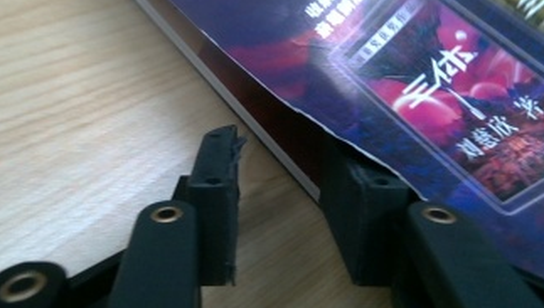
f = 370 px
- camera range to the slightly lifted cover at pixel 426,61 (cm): 10.3
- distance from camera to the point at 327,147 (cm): 9.3
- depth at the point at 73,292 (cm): 6.0
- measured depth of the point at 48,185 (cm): 10.8
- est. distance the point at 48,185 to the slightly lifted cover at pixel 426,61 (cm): 11.7
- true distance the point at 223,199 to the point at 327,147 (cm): 3.3
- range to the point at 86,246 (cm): 10.2
